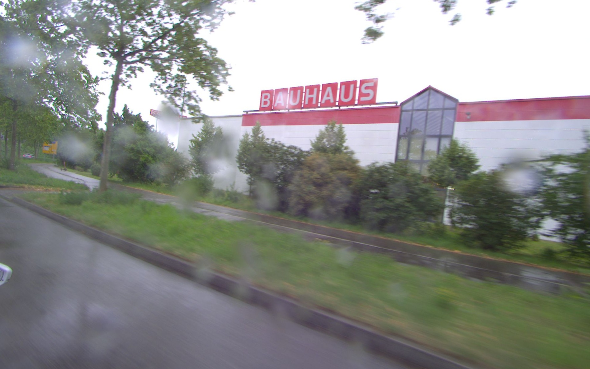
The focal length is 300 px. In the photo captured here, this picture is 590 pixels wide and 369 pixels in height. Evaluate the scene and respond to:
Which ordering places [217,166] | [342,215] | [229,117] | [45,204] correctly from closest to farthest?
[45,204], [342,215], [217,166], [229,117]

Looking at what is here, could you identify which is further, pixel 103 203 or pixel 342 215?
pixel 342 215

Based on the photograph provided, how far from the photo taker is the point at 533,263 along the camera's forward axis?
901 cm

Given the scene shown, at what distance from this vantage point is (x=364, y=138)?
26729 millimetres

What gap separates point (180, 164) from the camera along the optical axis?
21.5m

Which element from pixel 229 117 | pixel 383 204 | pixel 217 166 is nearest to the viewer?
pixel 383 204

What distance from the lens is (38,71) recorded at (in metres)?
18.9

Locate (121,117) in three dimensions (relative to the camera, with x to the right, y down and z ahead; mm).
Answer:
(-25497, -10523, 44290)

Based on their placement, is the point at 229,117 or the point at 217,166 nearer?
the point at 217,166

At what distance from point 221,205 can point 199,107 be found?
496 cm

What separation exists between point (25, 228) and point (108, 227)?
165 centimetres

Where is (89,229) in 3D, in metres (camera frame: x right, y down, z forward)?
(-4.79, 0.83, 7.02)

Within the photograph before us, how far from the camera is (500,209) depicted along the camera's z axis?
10.1m

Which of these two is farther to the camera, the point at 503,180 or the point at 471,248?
the point at 471,248

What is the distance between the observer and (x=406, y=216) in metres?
11.5

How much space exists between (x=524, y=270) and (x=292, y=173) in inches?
400

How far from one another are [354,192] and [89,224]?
31.3 ft

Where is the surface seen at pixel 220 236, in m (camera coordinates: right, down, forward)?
(-1.80, 0.99, 7.16)

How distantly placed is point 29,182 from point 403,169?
57.3 feet

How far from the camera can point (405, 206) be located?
11.5m

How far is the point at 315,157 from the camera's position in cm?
1428

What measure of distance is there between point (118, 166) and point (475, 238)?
83.4 ft

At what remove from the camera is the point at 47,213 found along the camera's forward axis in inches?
334
